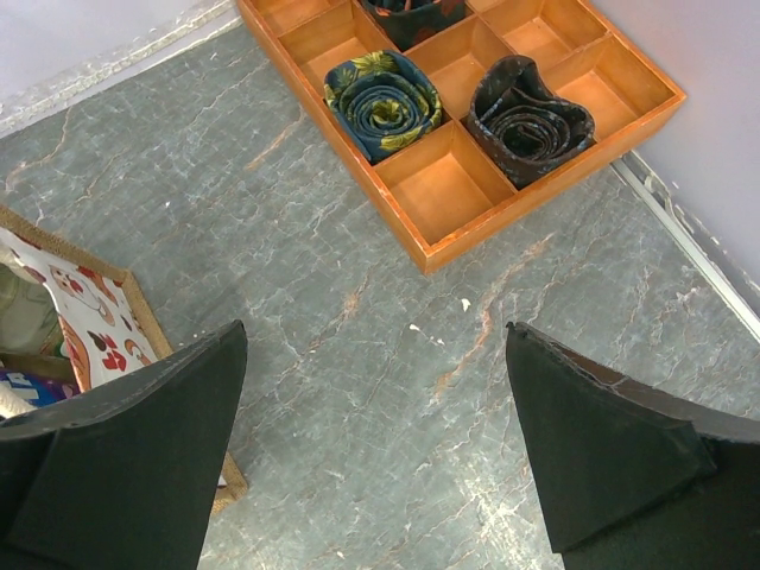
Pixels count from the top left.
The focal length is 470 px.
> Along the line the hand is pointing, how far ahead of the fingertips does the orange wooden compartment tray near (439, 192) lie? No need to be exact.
Close to 10 inches.
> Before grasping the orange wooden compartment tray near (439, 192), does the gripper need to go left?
nope
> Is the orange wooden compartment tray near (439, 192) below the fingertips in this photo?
Nope.
